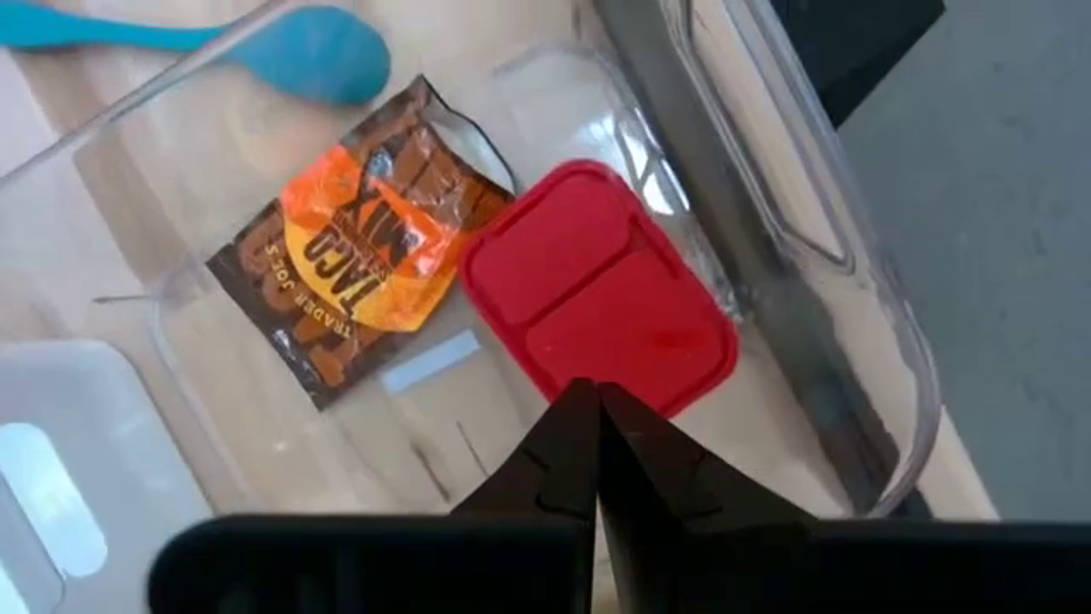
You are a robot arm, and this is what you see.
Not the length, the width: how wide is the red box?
6.4 cm
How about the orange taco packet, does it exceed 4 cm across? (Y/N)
Y
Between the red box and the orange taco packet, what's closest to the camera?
The red box
